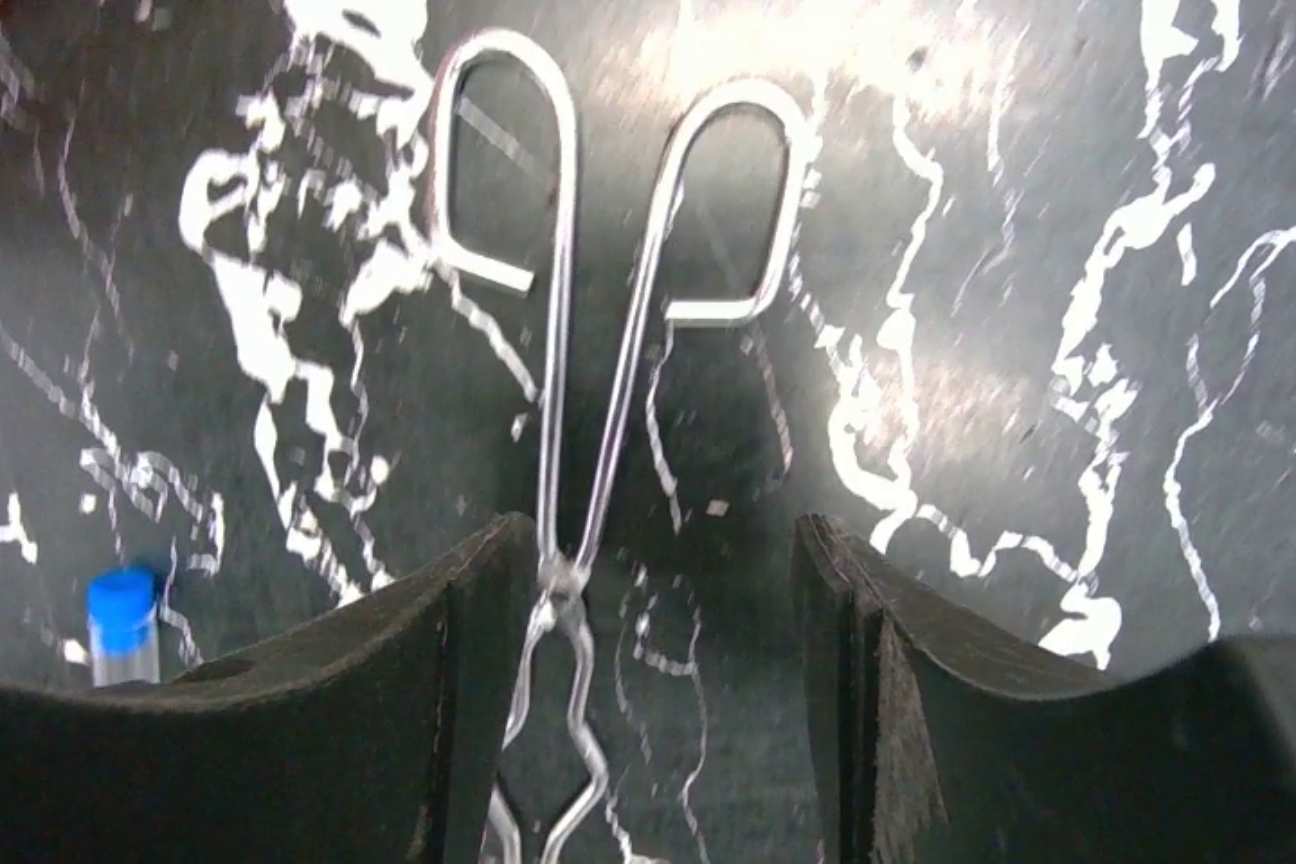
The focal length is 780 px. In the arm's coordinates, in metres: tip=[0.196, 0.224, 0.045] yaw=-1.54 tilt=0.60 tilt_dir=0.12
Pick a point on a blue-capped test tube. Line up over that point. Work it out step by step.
Blue-capped test tube: at (123, 593)
Where the gripper would land: (674, 473)
Offset right in the picture ≈ -0.132 m
Offset up in the picture ≈ -0.030 m
Picture right, in the arm's axes = (cos(yaw), sin(yaw)) = (cos(-1.54), sin(-1.54)) = (0.031, -1.000)
Picture up, in the arm's axes = (-sin(yaw), cos(yaw)) = (1.000, 0.031)
Move = offset right × picture right + offset up × picture up = -0.132 × (0.031, -1.000) + (-0.030) × (1.000, 0.031) = (-0.034, 0.131) m
Target = tip + move = (0.196, 0.224) + (-0.034, 0.131) = (0.162, 0.355) m
Length of the move = √((-0.034)² + 0.131²) = 0.135 m
Lined up already (within 0.02 m)? 0.135 ≥ 0.02, so no
